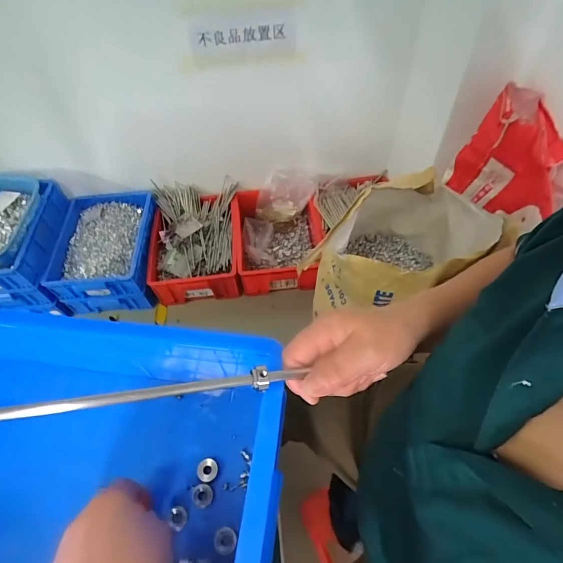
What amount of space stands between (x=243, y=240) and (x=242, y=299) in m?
0.255

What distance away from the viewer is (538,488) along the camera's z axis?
167mm

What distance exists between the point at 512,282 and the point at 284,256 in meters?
1.239

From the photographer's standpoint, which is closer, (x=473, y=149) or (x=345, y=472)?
(x=345, y=472)

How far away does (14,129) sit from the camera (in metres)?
1.516

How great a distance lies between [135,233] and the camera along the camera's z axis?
4.676 feet

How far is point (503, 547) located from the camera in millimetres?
175

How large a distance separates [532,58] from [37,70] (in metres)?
1.484

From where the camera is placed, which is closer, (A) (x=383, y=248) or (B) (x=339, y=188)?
(A) (x=383, y=248)

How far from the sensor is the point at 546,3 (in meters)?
0.718

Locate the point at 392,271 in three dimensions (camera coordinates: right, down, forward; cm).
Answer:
(21.5, -1.9, 72.2)

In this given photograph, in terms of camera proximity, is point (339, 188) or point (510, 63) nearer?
point (510, 63)

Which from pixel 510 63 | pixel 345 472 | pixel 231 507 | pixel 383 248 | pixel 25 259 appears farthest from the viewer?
pixel 25 259

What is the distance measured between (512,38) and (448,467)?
34.92 inches

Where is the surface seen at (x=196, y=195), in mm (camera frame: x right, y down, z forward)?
(-342, -346, 1498)

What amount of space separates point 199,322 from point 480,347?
1252 millimetres

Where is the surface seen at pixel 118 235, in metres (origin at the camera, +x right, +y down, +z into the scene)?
(-0.608, -0.173, 1.389)

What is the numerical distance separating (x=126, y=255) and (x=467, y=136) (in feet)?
3.738

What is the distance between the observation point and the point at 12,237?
1270 millimetres

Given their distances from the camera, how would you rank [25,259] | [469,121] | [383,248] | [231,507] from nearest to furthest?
[231,507], [469,121], [383,248], [25,259]

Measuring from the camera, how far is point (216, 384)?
275 millimetres

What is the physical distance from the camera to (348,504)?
0.570m

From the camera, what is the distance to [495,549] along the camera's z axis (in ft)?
0.585
